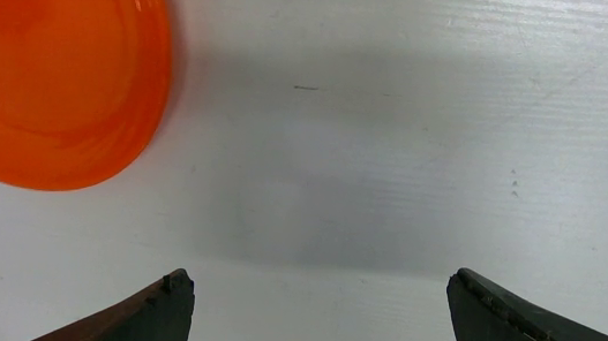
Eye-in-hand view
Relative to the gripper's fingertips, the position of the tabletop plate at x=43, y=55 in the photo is higher.
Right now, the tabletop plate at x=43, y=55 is 153 mm from the gripper tips.
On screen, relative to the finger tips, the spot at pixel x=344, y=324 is lower.
